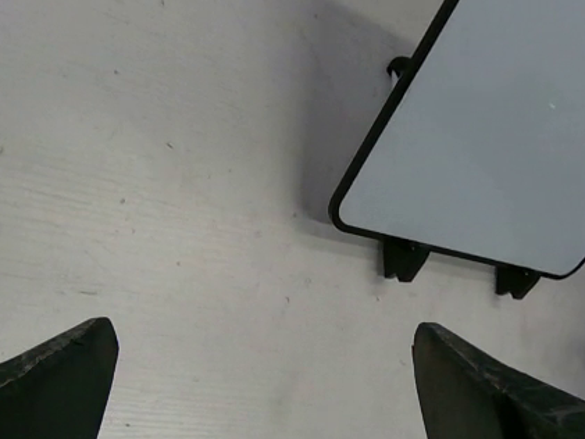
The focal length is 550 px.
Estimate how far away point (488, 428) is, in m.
0.096
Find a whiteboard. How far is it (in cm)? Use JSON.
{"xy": [559, 82], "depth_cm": 34.7}
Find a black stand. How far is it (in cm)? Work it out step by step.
Pixel: (516, 281)
Endpoints: (497, 279), (532, 286)
Apparent size = √((532 - 497)² + (286 - 279)²) = 36 px
Physical size ≈ 2.9 cm
Distance = focal length · physical size / apparent size = 550 · 2.9 / 36 = 44.3 cm
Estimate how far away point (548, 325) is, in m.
0.538
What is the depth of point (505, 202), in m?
0.402
